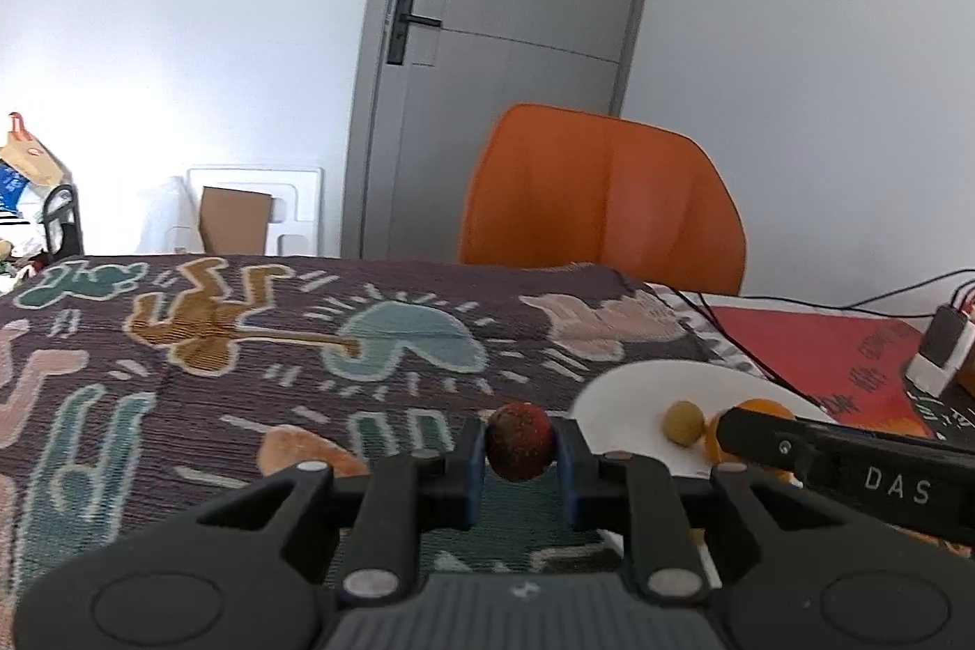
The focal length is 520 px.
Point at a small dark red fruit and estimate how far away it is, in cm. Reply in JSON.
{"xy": [520, 429], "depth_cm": 13.5}
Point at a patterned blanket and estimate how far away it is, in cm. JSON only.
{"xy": [132, 389], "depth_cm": 24.8}
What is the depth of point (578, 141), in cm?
77.5
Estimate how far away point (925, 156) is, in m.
0.665
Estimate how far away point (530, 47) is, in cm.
151.9
